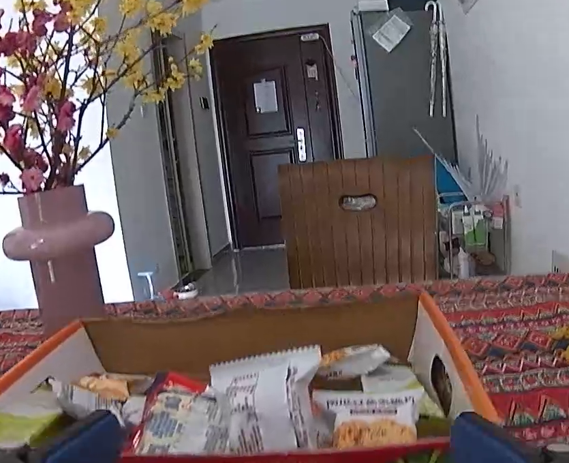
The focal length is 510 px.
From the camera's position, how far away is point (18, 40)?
458 mm

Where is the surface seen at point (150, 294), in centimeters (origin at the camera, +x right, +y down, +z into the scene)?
(-84.8, 38.9, 311.1)

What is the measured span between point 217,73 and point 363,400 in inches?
191.99

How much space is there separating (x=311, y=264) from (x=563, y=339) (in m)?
0.855

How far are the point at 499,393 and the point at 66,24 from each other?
0.615m

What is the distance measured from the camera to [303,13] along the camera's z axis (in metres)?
4.438

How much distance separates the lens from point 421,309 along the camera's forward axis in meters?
0.414

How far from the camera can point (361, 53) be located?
118.42 inches

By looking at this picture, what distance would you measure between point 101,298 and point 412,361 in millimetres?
401

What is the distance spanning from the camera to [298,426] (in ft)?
0.775

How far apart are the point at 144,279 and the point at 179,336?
9.066ft

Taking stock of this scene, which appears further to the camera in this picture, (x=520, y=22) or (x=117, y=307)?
(x=520, y=22)

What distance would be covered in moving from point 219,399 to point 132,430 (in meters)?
0.093

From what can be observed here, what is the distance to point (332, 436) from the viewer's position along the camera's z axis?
24.7 cm

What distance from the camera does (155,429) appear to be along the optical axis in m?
0.301

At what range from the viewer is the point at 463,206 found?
6.594 ft

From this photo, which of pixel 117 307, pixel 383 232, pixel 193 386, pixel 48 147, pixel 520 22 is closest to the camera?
pixel 193 386

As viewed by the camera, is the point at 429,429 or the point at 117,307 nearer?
the point at 429,429

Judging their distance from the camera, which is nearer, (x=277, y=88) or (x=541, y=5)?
(x=541, y=5)

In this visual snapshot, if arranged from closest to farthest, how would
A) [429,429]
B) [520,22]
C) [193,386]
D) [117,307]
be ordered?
[429,429] → [193,386] → [117,307] → [520,22]

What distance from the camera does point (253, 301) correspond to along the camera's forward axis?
705 millimetres

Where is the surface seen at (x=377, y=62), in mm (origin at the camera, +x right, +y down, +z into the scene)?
(566, -1058, 2997)

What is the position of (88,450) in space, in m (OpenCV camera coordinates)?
(-0.045, 0.049, 0.102)
